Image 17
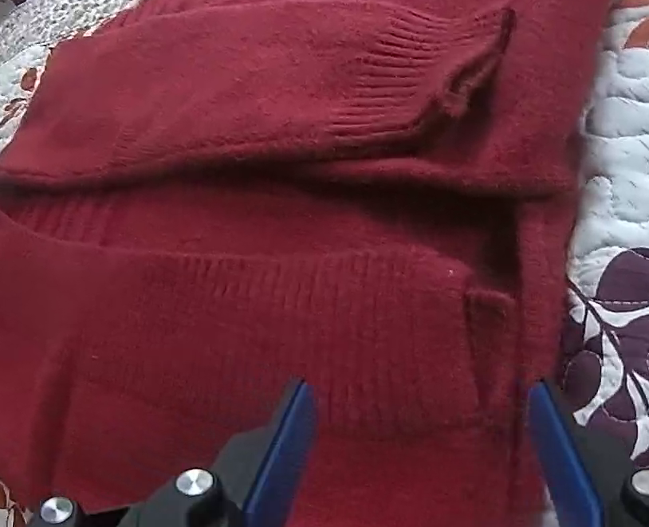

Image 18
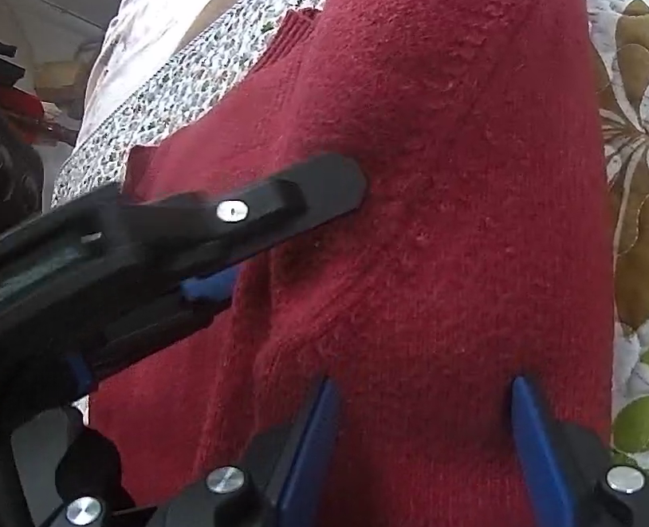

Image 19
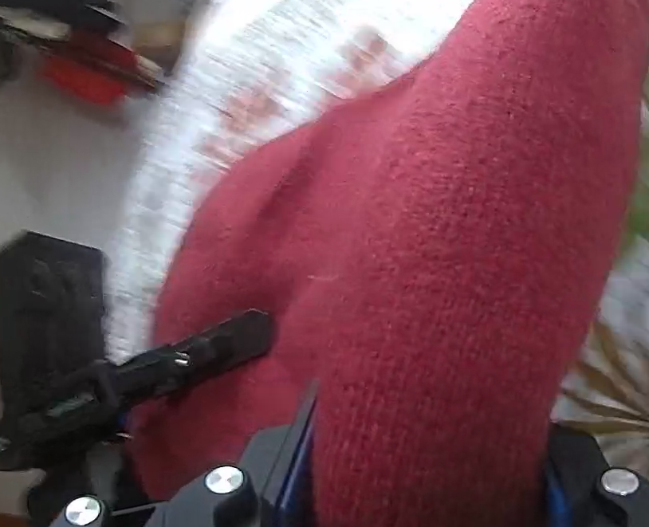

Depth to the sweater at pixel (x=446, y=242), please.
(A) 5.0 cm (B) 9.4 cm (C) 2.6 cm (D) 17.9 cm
B
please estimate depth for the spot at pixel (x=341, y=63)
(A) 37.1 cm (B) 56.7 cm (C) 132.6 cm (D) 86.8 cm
A
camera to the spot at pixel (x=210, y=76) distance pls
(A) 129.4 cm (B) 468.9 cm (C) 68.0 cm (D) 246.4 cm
C
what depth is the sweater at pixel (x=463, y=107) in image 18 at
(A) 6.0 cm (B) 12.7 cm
B
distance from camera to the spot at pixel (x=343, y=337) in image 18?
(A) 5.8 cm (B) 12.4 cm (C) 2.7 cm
B
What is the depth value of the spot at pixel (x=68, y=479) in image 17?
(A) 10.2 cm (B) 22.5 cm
B
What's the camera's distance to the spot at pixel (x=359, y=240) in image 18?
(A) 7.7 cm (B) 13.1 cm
B
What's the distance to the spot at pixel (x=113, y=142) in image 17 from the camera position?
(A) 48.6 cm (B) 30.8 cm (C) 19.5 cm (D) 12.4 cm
B
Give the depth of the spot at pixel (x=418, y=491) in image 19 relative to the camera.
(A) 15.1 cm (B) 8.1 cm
B
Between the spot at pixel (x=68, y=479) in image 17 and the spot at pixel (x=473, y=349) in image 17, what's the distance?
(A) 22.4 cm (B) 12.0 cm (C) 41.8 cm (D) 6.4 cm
A
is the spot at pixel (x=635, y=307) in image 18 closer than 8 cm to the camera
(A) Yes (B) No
B
